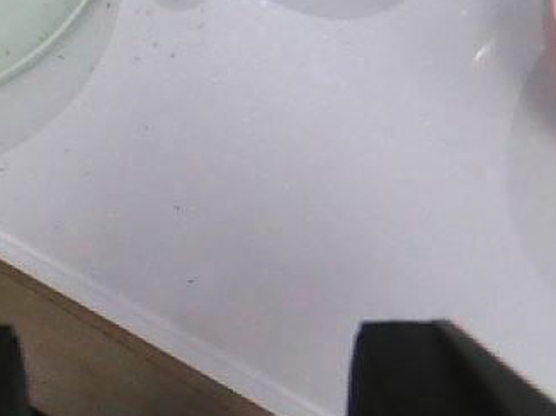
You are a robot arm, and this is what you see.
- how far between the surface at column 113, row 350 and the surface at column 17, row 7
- 795 mm.
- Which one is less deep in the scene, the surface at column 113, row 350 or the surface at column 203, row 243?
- The surface at column 203, row 243.
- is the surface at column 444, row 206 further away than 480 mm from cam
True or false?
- False.
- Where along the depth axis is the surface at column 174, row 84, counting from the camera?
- 342 mm.
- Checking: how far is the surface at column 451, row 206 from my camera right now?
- 337 mm.
